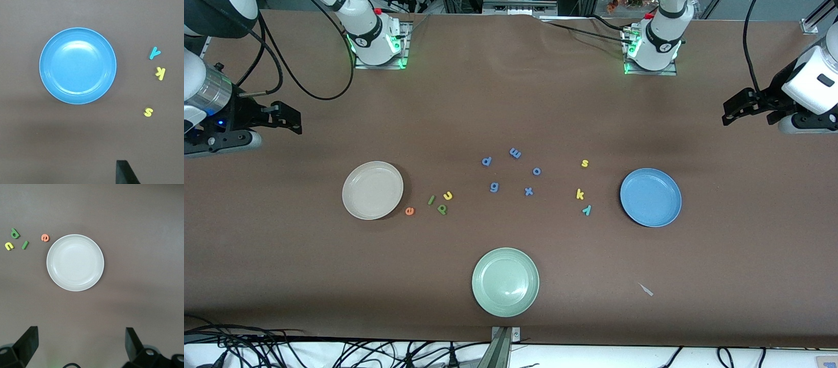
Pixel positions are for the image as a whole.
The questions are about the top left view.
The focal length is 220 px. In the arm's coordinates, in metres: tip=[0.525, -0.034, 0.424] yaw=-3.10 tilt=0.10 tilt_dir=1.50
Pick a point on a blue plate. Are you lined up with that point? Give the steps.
Blue plate: pixel (77, 65)
Spot straight below the gripper: (63, 76)
Gap right in the picture: about 0.034 m
Gap up in the picture: about 0.028 m
Picture right, in the arm's axes = (cos(yaw), sin(yaw)) = (cos(-3.10), sin(-3.10)) = (-0.999, -0.042)
Picture up, in the arm's axes = (-sin(yaw), cos(yaw)) = (0.042, -0.999)
Move = gap right * picture right + gap up * picture up = 0.034 * (-0.999, -0.042) + 0.028 * (0.042, -0.999) = (-0.033, -0.029) m
Target = tip + move = (0.525, -0.034) + (-0.033, -0.029) = (0.492, -0.063) m
Distance to move = sqrt((-0.033)^2 + (-0.029)^2) = 0.044 m
Lined up (within 0.02 m)? 0.044 >= 0.02, so no
